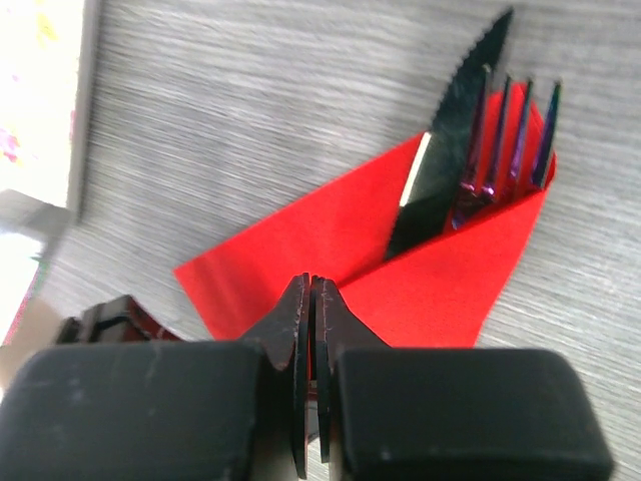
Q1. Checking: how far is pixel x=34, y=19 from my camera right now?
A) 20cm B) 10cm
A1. A

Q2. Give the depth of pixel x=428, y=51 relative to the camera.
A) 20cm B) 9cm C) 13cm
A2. C

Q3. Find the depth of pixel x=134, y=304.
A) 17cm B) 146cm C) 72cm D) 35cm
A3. A

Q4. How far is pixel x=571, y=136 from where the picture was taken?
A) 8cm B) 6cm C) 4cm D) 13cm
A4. D

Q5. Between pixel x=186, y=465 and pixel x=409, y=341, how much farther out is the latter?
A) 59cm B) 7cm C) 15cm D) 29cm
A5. C

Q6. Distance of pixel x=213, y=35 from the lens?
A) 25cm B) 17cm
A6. B

